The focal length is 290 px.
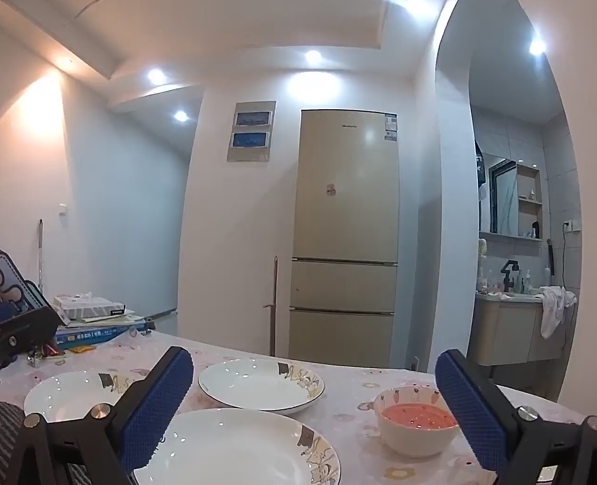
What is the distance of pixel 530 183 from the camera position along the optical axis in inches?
69.16

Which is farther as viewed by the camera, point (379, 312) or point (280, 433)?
point (379, 312)

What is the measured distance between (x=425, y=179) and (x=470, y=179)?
0.350m

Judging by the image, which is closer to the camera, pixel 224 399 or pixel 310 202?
pixel 224 399

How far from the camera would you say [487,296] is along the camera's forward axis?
1.373 metres

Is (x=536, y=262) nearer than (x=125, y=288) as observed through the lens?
Yes

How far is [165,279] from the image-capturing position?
366.6cm

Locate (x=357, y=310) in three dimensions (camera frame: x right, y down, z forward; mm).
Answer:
(292, 332, 1383)

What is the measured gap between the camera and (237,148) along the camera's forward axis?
2061mm

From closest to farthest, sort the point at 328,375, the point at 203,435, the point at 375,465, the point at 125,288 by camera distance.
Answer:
the point at 375,465, the point at 203,435, the point at 328,375, the point at 125,288

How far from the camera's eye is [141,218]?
10.406ft

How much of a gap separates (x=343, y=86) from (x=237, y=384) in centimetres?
218.4

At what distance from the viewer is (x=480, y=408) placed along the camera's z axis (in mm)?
61

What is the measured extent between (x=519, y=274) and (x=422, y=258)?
83.9cm

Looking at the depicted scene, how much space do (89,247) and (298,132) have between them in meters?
2.252

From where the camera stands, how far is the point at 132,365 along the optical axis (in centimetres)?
47.0

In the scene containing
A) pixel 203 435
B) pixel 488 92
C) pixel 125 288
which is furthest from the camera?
pixel 125 288

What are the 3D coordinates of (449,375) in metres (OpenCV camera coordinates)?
(0.052, 0.045, 0.082)

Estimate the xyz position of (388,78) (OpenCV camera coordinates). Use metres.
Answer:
(0.694, -1.331, 1.973)

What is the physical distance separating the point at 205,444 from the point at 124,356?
0.362m

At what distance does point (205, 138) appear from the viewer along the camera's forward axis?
6.911 ft

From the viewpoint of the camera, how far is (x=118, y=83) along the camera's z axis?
6.736 feet

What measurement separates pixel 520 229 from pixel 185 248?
257.4 cm
